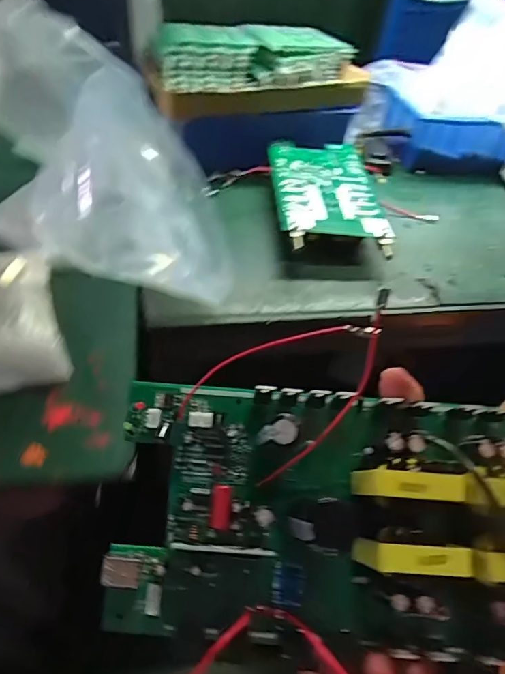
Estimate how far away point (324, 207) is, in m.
0.562
